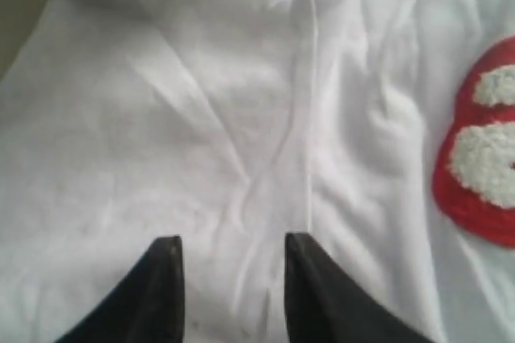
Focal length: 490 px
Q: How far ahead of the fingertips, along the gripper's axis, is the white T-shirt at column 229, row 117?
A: 8.5 centimetres
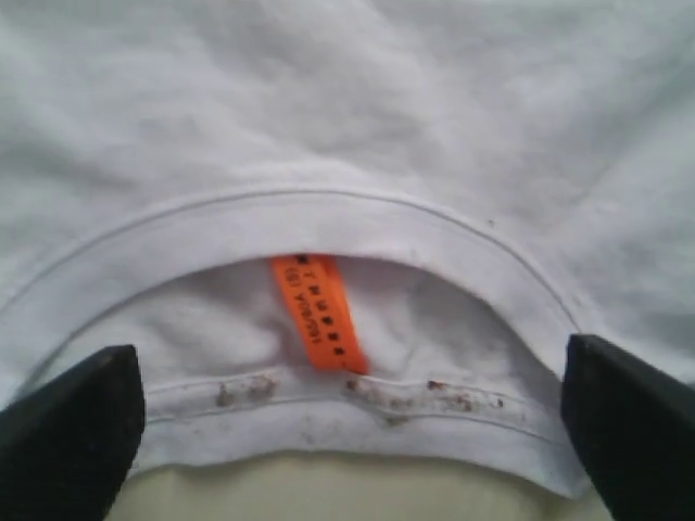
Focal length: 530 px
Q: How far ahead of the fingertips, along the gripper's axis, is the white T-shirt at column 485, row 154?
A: 5.9 centimetres
